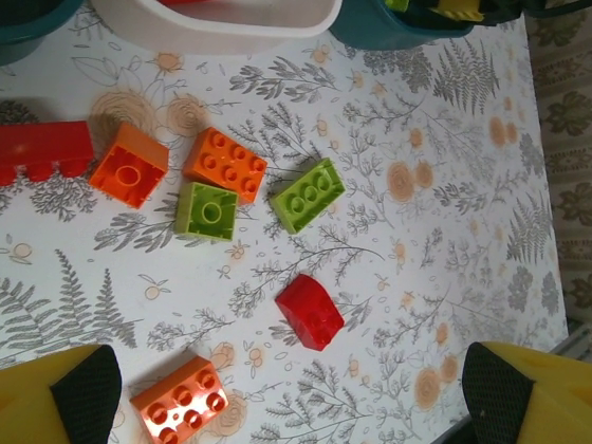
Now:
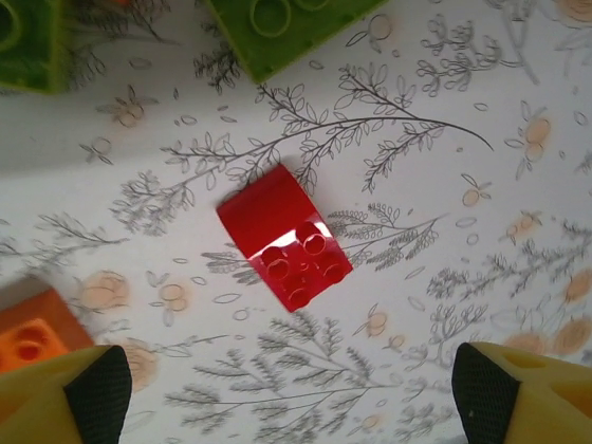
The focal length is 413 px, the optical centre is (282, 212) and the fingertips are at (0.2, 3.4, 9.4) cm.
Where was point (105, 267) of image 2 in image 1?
[223, 340]
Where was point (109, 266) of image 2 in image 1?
[225, 339]
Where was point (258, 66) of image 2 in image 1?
[296, 226]
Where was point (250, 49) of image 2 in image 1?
[292, 219]
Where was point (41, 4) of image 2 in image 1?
[230, 206]
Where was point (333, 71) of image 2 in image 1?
[316, 228]
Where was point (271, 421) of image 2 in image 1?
out of view
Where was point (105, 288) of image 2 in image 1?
[223, 353]
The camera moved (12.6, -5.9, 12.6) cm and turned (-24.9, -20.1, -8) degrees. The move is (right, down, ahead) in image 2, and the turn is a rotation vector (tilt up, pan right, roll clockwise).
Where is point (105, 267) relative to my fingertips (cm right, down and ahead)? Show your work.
Same point in image 1: (223, 340)
Lens distortion: small
Corrected for the turn = (223, 340) rotated by (24.9, 20.1, 8) degrees = (367, 156)
Disparity in x = 367 - 105 = 262 px
Pixels from centre = 367 - 282 = 85 px
Depth = (focal length × move right - pixels from centre × move ahead) / disparity = (413 × 12.6 - 85 × 12.6) / 262 = (5203.8 - 1071) / 262 = 4132.8 / 262 = 15.8 cm
Right of the camera = (x - centre x) × depth / focal length = (105 - 282) × 15.8 / 413 = -6.8 cm
Down from the camera = (y - centre y) × depth / focal length = (267 - 212) × 15.8 / 413 = 2.1 cm
From the fingertips = (right, down, depth) - fingertips = (-6.8, 2.1, 15.8) - (0.2, 3.4, 9.4) = (-7.0, -1.3, 6.4) cm
Would the fingertips close on that exact spot? no
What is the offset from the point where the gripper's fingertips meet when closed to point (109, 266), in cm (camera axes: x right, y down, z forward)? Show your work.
Same point in image 1: (225, 339)
Lens distortion: small
Corrected for the turn = (225, 339) rotated by (24.9, 20.1, 8) degrees = (369, 156)
Disparity in x = 369 - 109 = 260 px
Pixels from centre = 369 - 282 = 87 px
Depth = (focal length × move right - pixels from centre × move ahead) / disparity = (413 × 12.6 - 87 × 12.6) / 260 = (5203.8 - 1096.2) / 260 = 4107.6 / 260 = 15.8 cm
Right of the camera = (x - centre x) × depth / focal length = (109 - 282) × 15.8 / 413 = -6.6 cm
Down from the camera = (y - centre y) × depth / focal length = (266 - 212) × 15.8 / 413 = 2.1 cm
From the fingertips = (right, down, depth) - fingertips = (-6.6, 2.1, 15.8) - (0.2, 3.4, 9.4) = (-6.8, -1.3, 6.4) cm
Would the fingertips close on that exact spot? no
